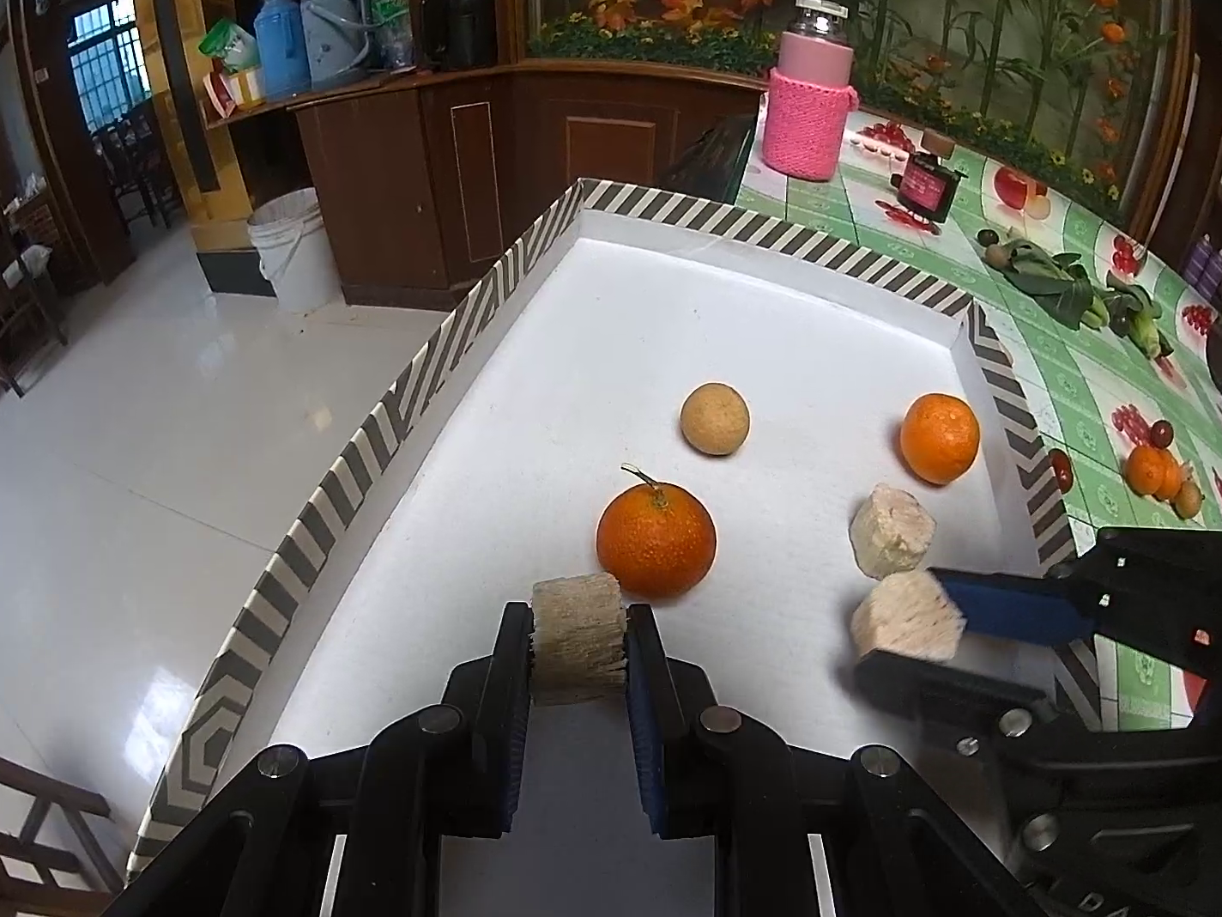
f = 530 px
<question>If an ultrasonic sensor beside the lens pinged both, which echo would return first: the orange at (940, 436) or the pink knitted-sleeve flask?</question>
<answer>The orange</answer>
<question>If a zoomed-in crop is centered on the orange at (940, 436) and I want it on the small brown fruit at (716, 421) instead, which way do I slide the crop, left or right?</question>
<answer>Left</answer>
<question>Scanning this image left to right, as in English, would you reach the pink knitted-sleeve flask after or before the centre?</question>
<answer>After</answer>
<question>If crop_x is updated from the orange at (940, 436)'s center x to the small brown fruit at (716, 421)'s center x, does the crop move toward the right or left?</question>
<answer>Left</answer>
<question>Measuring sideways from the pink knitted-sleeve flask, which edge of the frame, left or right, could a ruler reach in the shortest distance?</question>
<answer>Right</answer>
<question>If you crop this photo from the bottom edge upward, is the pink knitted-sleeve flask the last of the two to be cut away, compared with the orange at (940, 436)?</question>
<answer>Yes</answer>
